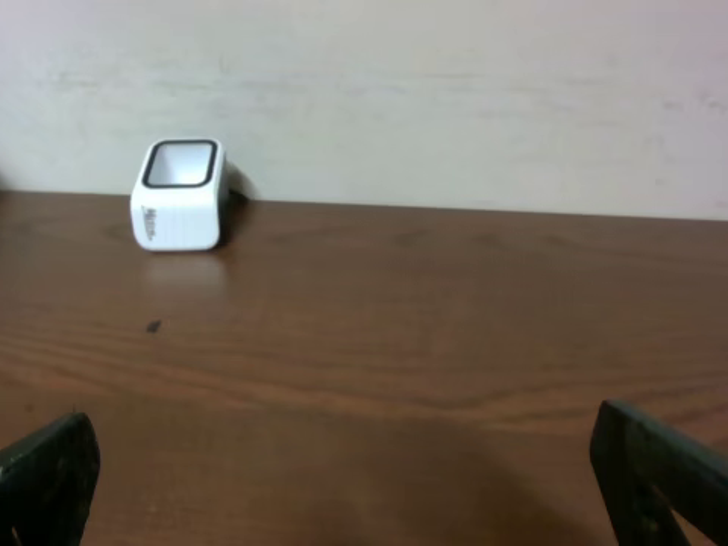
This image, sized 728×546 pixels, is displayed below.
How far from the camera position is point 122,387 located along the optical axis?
1.102 feet

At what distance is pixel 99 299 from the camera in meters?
0.427

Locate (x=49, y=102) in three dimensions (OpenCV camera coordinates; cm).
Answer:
(-38.7, -21.0, 57.7)

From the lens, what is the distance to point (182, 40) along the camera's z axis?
1.745 feet

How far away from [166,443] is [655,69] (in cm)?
57.1

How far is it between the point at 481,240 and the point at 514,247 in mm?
35

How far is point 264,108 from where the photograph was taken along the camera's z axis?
56.5 centimetres

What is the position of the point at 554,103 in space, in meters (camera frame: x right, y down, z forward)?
(0.205, -0.183, 0.541)

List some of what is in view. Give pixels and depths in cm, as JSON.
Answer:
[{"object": "scanner", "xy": [178, 205], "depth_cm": 47.3}]

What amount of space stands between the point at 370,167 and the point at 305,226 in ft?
0.360

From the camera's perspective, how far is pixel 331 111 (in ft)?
1.843

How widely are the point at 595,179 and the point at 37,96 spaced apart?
67.5cm

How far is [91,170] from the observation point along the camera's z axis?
2.036ft

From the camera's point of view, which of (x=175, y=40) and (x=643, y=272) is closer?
(x=643, y=272)

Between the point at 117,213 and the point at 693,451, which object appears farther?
the point at 117,213

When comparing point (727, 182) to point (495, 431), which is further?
point (727, 182)

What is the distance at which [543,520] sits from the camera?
0.264 metres

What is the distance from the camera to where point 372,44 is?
1.714 feet
